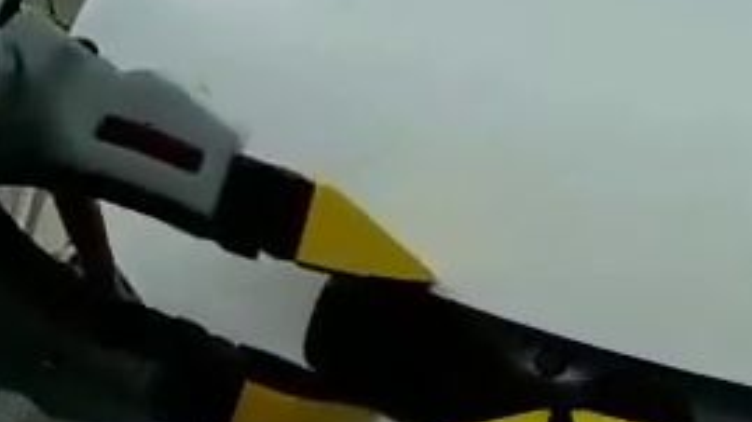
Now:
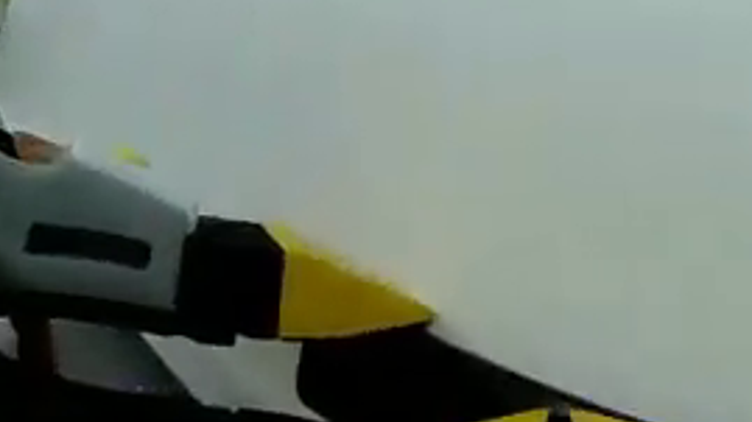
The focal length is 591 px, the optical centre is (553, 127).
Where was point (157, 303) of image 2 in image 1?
[198, 207]
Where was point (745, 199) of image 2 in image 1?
[720, 179]
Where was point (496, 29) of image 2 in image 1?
[512, 53]
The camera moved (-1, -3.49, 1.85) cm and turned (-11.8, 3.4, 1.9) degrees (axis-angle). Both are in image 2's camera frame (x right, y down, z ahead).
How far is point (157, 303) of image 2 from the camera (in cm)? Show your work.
Match in image 1: (198, 207)
Lens distortion: too large to triangulate
Estimated depth ≈ 8.8 cm
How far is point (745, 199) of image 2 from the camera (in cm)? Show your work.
Match in image 1: (720, 179)
Lens distortion: too large to triangulate
Estimated depth ≈ 12.9 cm
